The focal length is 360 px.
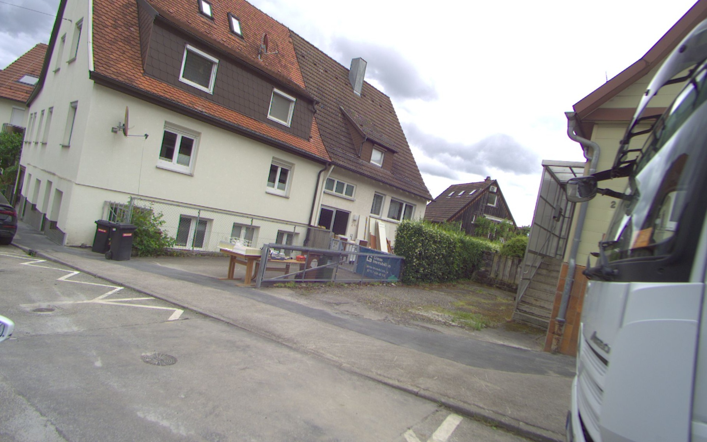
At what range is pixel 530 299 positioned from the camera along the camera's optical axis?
31.5 feet

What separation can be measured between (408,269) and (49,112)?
1579 cm

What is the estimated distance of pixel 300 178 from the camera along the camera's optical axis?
16185mm

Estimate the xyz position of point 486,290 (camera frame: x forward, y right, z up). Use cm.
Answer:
(1520, 552, -241)

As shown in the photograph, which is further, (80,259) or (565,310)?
(80,259)

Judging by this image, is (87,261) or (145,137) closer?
(87,261)

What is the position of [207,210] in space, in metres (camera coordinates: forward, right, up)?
(11.27, -4.58, 0.60)

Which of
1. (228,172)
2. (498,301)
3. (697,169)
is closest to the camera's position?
(697,169)

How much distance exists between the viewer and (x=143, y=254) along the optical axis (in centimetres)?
995

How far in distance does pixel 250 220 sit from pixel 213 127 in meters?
3.69

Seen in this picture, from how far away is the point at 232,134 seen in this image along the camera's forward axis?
1352cm

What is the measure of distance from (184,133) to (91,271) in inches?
246

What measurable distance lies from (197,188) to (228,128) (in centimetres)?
236

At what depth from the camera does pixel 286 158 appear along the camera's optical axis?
15450mm

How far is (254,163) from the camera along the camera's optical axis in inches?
566

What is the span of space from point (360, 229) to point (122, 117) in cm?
1181

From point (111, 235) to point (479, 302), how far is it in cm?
1145

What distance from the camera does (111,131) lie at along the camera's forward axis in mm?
10752

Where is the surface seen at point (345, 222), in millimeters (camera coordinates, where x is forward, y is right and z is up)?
(19291, -499, 418)

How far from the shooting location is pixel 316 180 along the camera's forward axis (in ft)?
55.3

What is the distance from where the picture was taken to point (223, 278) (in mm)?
8528

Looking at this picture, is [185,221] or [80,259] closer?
[80,259]

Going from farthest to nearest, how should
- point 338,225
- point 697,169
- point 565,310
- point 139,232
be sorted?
point 338,225, point 139,232, point 565,310, point 697,169
